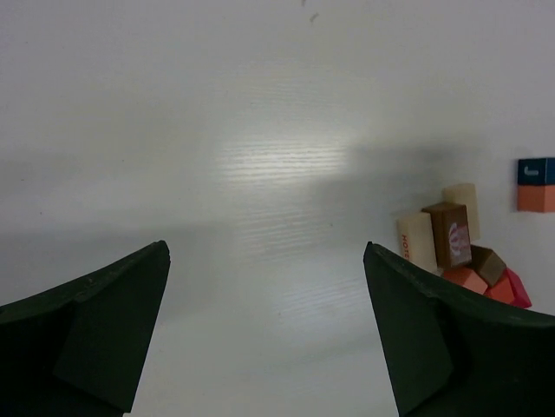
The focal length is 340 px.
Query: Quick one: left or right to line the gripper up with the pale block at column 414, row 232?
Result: Right.
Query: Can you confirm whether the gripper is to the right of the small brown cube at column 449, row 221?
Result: No.
